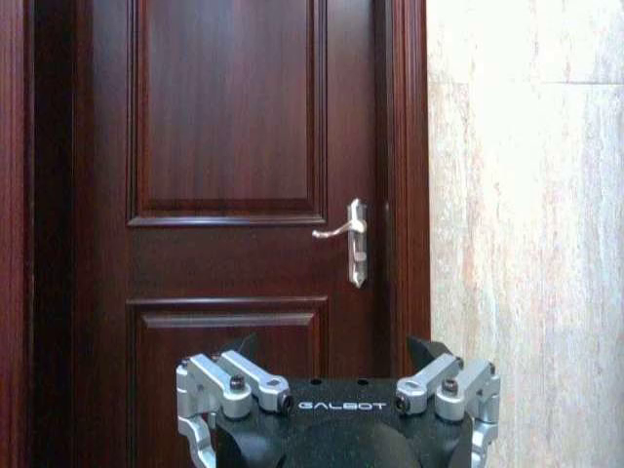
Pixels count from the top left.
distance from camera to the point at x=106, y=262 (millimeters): 693
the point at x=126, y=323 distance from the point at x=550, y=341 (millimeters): 889
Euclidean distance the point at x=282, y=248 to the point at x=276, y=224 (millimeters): 41
